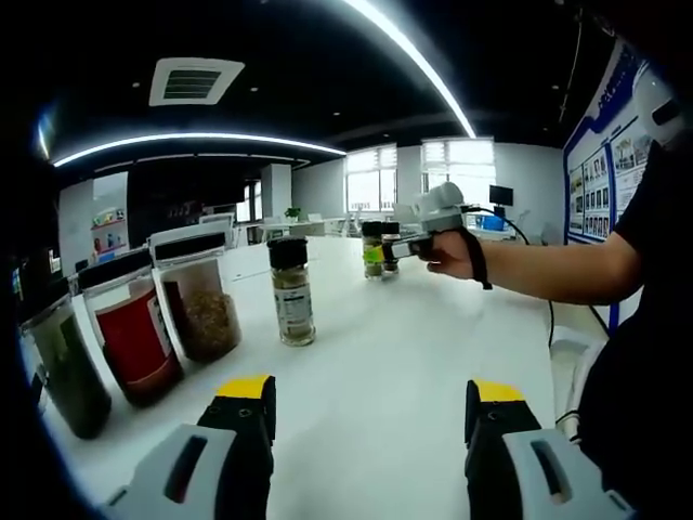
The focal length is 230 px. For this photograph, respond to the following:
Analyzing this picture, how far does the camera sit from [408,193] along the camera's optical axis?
4647mm

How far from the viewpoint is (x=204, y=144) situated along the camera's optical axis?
3163 millimetres

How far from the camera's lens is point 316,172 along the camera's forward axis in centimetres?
592.7

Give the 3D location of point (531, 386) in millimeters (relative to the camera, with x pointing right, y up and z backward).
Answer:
(139, -91, -135)

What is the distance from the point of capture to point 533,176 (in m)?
3.17

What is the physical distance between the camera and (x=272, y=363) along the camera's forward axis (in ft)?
0.62

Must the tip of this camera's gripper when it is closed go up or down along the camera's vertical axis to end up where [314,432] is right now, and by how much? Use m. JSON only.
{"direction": "down", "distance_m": 0.049}

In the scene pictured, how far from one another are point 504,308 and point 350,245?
0.68 meters

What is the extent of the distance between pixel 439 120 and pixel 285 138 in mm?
2972

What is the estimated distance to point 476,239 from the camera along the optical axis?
315 millimetres

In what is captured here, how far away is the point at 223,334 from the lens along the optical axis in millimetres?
195

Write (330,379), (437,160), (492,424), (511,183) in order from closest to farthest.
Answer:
(492,424) → (330,379) → (511,183) → (437,160)

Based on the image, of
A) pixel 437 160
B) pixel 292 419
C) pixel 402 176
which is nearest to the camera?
pixel 292 419

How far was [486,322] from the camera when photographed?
0.25 m

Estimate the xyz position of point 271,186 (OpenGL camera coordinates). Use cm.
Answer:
(-260.1, 253.0, -574.4)

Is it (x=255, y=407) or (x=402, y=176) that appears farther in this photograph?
(x=402, y=176)

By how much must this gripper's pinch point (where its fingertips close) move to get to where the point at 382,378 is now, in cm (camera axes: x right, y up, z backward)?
(1.8, -3.2, -4.9)

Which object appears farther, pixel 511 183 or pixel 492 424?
pixel 511 183

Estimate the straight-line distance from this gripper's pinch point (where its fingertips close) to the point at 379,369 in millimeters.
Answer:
69

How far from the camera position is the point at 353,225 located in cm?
438.7

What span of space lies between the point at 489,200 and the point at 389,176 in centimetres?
236.8

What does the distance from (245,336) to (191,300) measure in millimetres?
85

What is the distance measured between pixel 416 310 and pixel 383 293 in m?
0.08

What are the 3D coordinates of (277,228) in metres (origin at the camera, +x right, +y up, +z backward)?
(-1.602, 0.907, -4.012)

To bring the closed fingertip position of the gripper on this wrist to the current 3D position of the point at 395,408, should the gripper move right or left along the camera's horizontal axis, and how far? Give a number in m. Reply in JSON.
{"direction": "right", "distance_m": 0.025}

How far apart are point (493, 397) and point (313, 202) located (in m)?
6.68

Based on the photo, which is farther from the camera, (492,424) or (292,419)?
(292,419)
